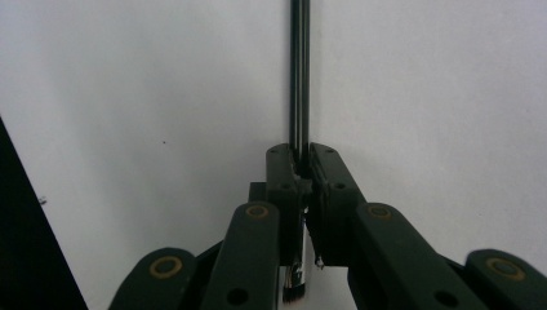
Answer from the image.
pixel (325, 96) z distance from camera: 11.0 cm.
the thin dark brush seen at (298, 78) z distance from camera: 10.5 cm.
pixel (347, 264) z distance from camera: 7.5 cm.
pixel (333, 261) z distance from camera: 7.5 cm.
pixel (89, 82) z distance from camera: 11.6 cm.
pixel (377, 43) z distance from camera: 10.7 cm.
